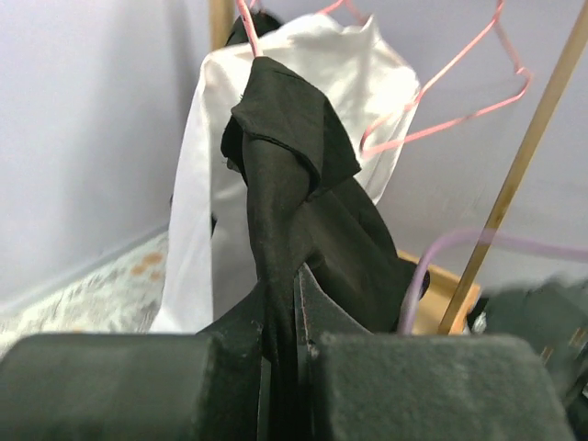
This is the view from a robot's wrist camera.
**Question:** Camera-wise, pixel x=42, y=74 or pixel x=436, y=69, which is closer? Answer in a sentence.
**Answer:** Measured from the camera, the closer of pixel x=42, y=74 and pixel x=436, y=69 is pixel x=42, y=74.

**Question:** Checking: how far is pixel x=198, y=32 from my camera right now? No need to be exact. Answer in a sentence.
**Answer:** The distance from the camera to pixel x=198, y=32 is 74cm.

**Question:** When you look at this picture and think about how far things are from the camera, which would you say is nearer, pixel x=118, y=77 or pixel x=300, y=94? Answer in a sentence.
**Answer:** Of pixel x=118, y=77 and pixel x=300, y=94, the camera is closer to pixel x=300, y=94.

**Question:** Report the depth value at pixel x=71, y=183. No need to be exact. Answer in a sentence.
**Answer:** From where the picture was taken, pixel x=71, y=183 is about 62cm away.

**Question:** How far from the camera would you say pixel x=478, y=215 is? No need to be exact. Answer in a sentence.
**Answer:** The distance from the camera to pixel x=478, y=215 is 68cm.

